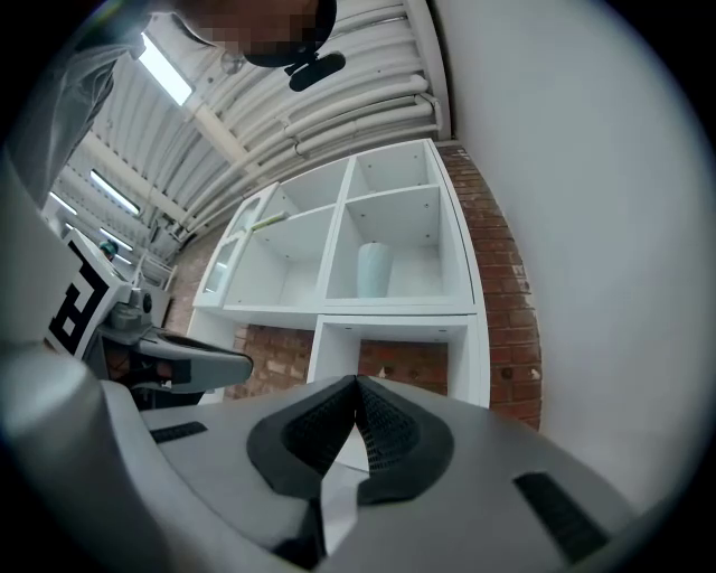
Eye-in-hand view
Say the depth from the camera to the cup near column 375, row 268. Around 0.340 metres
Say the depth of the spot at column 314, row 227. Around 0.544 metres
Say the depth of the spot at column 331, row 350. Around 0.345 metres
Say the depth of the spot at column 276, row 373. Around 0.658 metres
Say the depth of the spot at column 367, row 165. Around 0.582 metres
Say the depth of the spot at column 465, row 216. Around 0.637 metres
